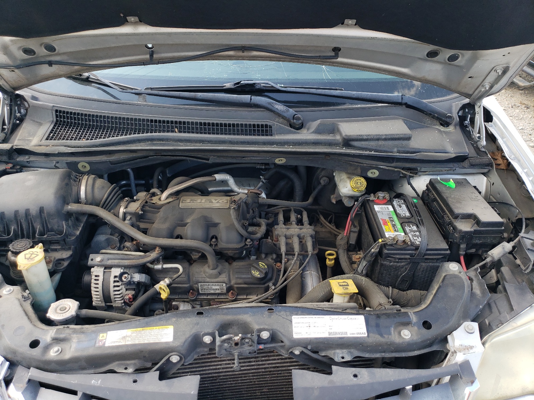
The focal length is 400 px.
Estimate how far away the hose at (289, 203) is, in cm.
124.0
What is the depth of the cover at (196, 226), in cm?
114.3
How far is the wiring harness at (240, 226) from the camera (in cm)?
118.0
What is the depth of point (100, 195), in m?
1.195
